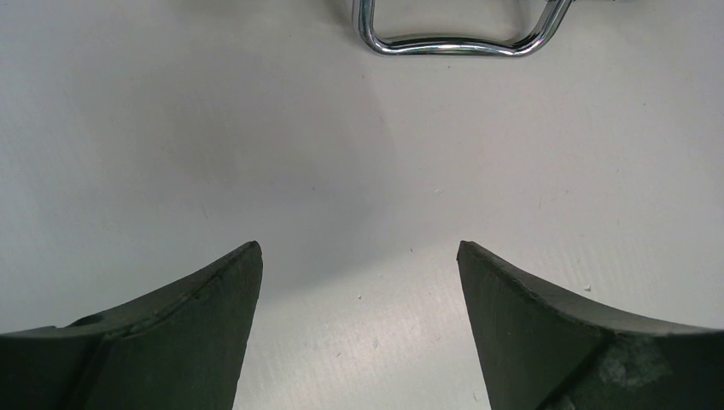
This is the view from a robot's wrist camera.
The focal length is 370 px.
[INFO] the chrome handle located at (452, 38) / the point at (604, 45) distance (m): 0.104
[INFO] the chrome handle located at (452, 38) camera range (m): 0.202
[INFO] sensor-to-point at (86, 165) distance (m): 0.168
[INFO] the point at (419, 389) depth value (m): 0.203
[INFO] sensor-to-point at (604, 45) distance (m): 0.226
